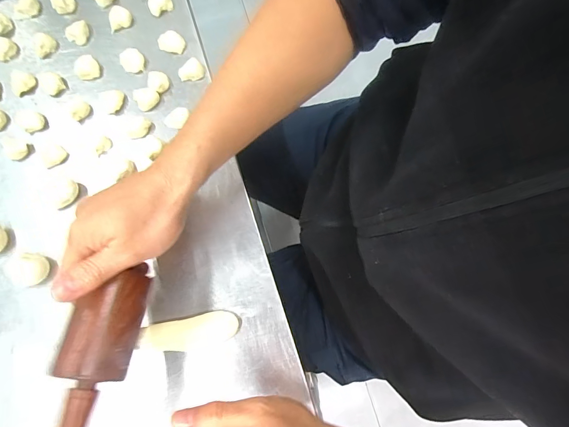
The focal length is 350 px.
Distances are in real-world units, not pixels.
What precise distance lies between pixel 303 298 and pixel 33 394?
1.021 ft

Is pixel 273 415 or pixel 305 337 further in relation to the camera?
pixel 305 337

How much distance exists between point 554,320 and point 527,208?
0.058 metres

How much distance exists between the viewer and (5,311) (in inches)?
15.79

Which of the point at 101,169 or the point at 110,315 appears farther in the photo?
the point at 101,169

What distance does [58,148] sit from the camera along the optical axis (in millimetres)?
435

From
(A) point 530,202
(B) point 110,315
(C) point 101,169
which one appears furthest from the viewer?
(C) point 101,169

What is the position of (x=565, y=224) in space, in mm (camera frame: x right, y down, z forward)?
(126, 5, 151)

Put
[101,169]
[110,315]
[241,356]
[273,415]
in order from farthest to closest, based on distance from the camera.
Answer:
[101,169] → [241,356] → [110,315] → [273,415]

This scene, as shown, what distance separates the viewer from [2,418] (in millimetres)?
377

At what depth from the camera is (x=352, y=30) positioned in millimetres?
314

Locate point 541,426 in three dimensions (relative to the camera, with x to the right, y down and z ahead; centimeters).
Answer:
(15.6, 12.9, 20.6)

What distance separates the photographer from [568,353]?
16.7cm

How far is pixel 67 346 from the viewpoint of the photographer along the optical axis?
28.3cm

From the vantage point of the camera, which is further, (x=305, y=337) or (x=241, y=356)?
(x=305, y=337)

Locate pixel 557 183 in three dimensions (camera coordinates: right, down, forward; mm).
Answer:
(122, -13, 152)

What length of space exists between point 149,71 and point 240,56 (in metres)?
0.191

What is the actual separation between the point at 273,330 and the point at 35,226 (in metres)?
0.301

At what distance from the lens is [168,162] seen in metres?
0.300

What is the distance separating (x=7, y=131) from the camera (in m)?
0.441

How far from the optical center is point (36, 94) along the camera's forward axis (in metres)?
0.447

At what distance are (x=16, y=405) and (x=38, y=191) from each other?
0.229 meters

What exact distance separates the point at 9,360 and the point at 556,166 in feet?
1.665
